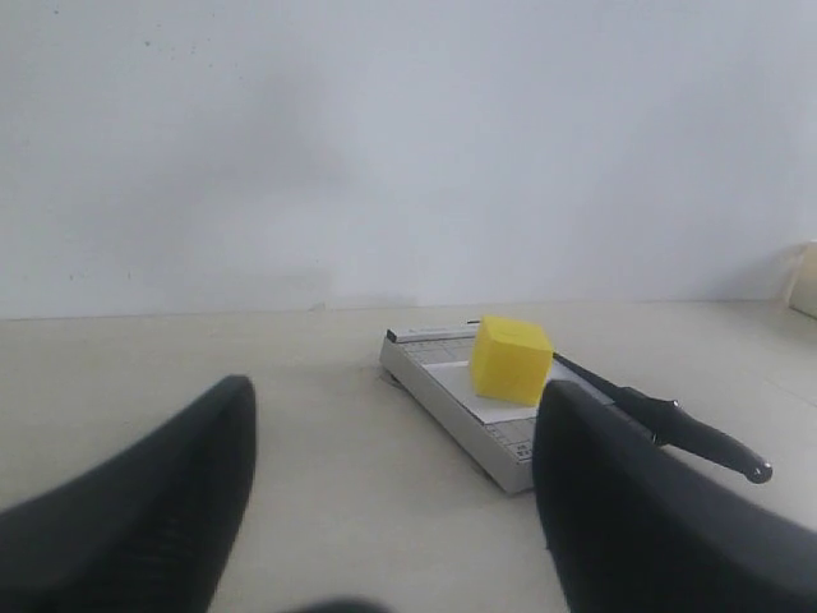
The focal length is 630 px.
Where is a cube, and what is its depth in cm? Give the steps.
Pixel: (512, 356)
Edge pixels: (503, 399), (519, 321)
Span in the image = sqrt((519 - 503)^2 + (399 - 321)^2) = 80 px
Real span ≈ 7.8 cm
Depth = focal length * real span / span in the image = 630 * 7.8 / 80 = 61.4 cm
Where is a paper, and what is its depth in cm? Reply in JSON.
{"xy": [452, 376], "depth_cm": 62.4}
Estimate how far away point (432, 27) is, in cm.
70.4
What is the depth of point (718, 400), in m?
0.782
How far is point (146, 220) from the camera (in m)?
0.650
